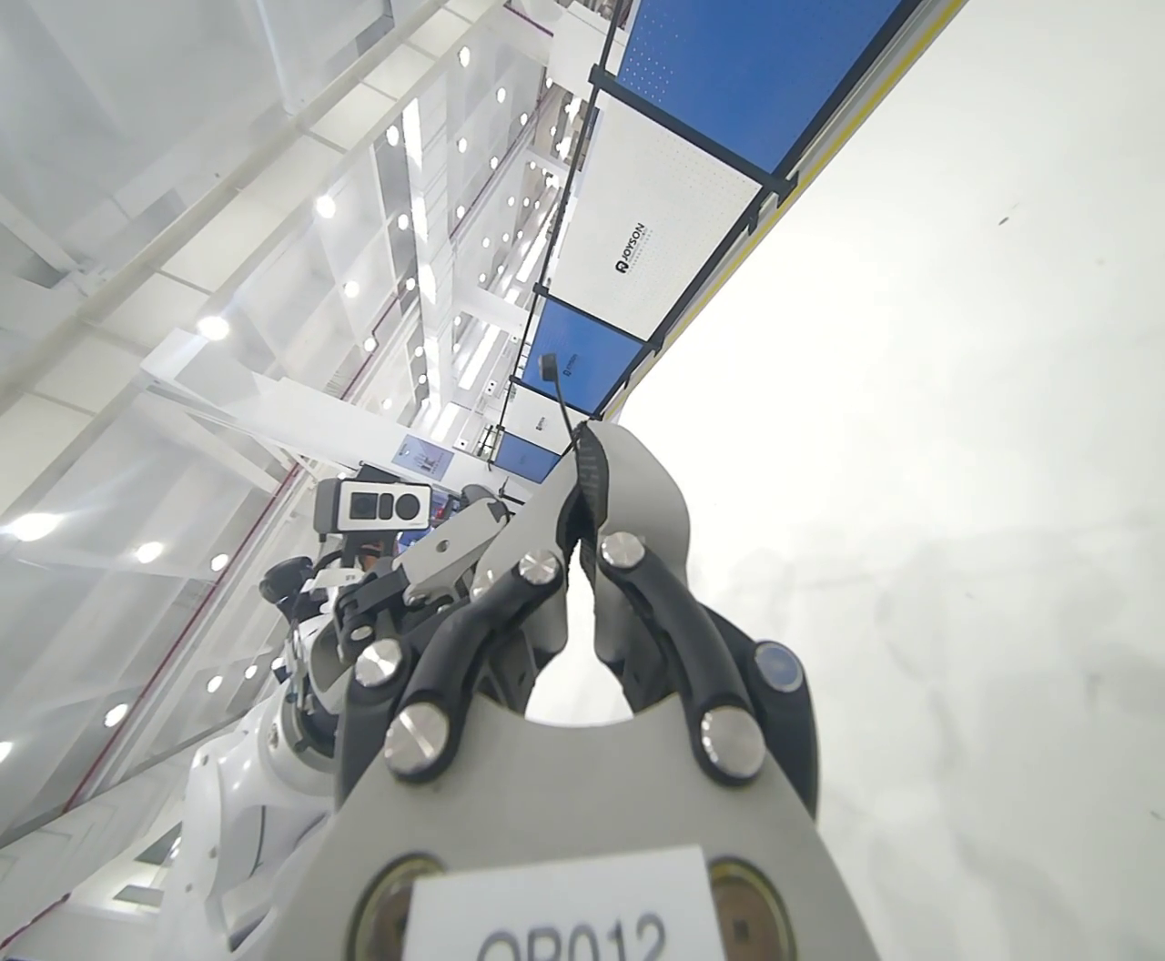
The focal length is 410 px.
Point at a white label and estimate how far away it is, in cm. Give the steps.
Location: (644, 905)
Edges: (411, 903), (713, 903)
Size in pixels = 713 - 411 = 302 px
Real size ≈ 3.4 cm
Depth = focal length · real size / size in pixels = 410 · 3.4 / 302 = 4.6 cm
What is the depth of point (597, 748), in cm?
6.0
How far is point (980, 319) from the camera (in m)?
0.165
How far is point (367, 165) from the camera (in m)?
4.452
